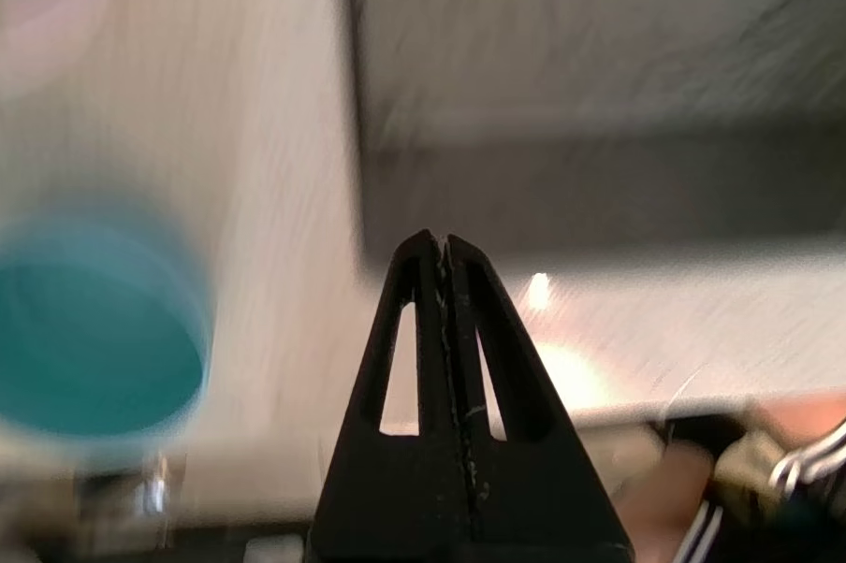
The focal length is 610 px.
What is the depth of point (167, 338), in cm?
30.7
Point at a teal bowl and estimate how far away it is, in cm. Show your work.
Position in the image: (65, 337)
Edge pixels: (20, 430), (140, 211)
Size in the image = √((140 − 20)² + (430 − 211)²) = 250 px
Physical size ≈ 11.6 cm
Depth = focal length × physical size ÷ size in the image = 610 × 11.6 ÷ 250 = 28.3 cm
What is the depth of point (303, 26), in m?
0.262
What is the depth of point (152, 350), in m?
0.309
